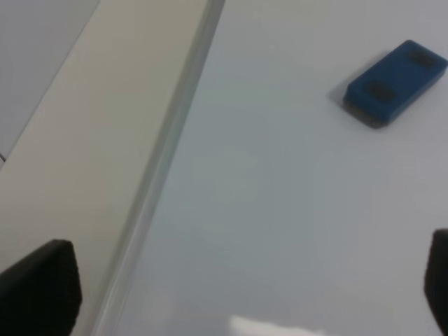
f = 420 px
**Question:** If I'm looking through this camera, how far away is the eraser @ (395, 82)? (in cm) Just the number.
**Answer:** 44.2

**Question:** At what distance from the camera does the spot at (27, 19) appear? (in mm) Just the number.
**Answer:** 495

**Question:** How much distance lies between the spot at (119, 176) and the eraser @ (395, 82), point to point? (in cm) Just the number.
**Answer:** 30.1

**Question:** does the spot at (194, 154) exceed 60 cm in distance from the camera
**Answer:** nope

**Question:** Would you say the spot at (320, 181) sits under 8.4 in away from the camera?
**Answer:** nope

